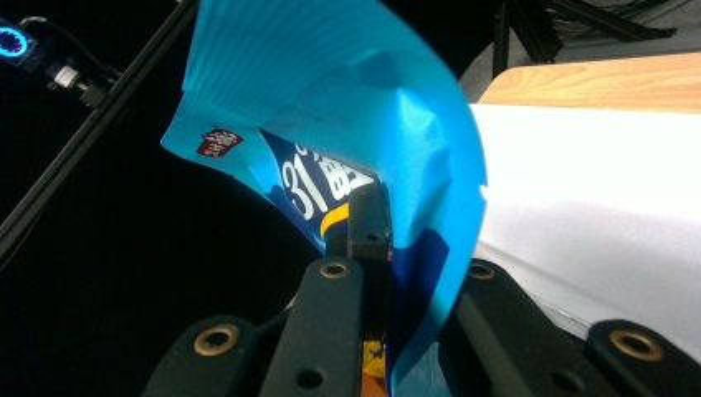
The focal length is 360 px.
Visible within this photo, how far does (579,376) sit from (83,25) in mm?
1055

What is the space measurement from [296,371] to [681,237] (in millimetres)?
276

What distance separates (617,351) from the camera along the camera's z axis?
0.052 m

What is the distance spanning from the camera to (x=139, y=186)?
0.901 meters

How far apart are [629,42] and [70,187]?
162.1cm

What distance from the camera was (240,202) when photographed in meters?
1.020

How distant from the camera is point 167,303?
1009mm

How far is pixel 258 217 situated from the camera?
41.44 inches

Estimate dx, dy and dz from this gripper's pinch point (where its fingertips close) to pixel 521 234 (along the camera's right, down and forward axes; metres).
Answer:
(0.136, 0.024, 0.191)

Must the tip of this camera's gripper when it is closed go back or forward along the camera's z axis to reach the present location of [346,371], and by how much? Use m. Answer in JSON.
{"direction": "back", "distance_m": 0.063}

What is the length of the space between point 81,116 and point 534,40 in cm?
142.4

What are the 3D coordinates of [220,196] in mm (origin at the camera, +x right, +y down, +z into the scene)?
(-356, -6, 991)

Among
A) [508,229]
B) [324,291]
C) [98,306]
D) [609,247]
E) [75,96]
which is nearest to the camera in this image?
[324,291]

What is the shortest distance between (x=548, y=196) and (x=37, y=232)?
41.24 inches

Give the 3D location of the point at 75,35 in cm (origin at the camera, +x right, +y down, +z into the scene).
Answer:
(-61.0, -36.1, 79.2)

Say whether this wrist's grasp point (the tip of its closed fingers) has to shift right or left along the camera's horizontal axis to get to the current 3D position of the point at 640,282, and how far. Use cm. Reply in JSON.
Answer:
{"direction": "right", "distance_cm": 17.4}

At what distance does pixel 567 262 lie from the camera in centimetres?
26.3

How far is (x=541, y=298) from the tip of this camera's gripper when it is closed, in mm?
210

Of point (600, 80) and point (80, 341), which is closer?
point (600, 80)

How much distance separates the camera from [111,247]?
3.000ft

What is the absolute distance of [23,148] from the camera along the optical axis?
31.56 inches

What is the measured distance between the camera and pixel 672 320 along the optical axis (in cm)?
20.5

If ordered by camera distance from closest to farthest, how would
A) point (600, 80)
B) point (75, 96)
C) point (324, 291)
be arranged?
point (324, 291), point (600, 80), point (75, 96)

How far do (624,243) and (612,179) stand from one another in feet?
0.184

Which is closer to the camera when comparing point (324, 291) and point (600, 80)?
point (324, 291)

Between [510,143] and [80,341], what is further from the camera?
[80,341]

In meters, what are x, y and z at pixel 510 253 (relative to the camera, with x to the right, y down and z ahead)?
(0.134, 0.047, 0.300)
